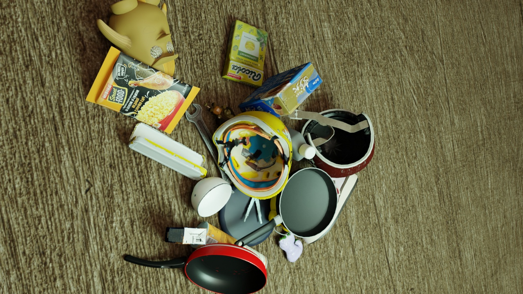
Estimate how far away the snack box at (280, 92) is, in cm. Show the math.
Opposite edges: (257, 110), (310, 62)
True size across the view ≈ 20.5 cm
Size in pixels = √((310 − 257)² + (110 − 62)²) = 72 px
Focal length ≈ 370 px
Depth = focal length × true size ÷ size in pixels = 370 × 20.5 ÷ 72 = 105.3 cm
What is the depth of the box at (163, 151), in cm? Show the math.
Opposite edges: (132, 133), (207, 171)
True size across the view ≈ 21.5 cm
Size in pixels = √((207 − 132)² + (171 − 133)²) = 84 px
Depth = focal length × true size ÷ size in pixels = 370 × 21.5 ÷ 84 = 94.7 cm
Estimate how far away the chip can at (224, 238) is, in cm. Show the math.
Opposite edges: (190, 245), (267, 266)
True size across the view ≈ 21.8 cm
Size in pixels = √((267 − 190)² + (266 − 245)²) = 80 px
Depth = focal length × true size ÷ size in pixels = 370 × 21.8 ÷ 80 = 100.8 cm
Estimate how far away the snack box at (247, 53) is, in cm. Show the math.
Opposite edges: (252, 25), (241, 82)
True size across the view ≈ 17.3 cm
Size in pixels = √((252 − 241)² + (82 − 25)²) = 58 px
Depth = focal length × true size ÷ size in pixels = 370 × 17.3 ÷ 58 = 110.4 cm
